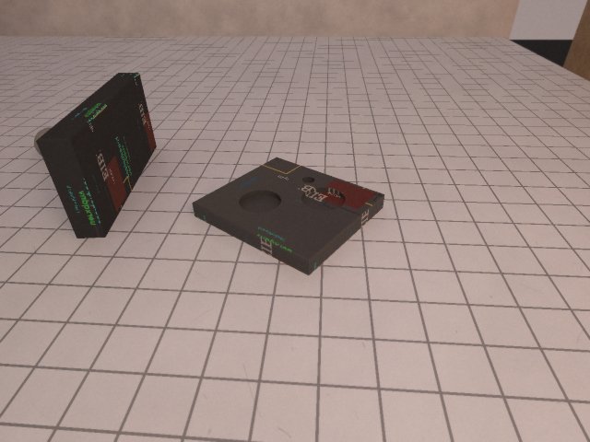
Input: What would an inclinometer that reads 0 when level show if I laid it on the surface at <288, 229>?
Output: 0°
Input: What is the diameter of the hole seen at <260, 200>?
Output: 2.8 cm
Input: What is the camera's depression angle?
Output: 35°
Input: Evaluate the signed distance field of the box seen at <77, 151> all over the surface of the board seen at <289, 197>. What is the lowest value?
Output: 5.2 cm
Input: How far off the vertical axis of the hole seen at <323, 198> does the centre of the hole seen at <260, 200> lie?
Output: 4.2 cm
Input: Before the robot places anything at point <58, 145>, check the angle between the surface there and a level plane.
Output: 88°
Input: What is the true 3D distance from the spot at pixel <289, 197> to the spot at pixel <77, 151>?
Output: 12.6 cm
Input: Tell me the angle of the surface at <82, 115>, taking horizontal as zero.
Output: 0°
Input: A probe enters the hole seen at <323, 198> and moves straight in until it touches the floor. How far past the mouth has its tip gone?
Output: 0.3 cm
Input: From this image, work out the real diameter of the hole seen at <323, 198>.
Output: 2.9 cm
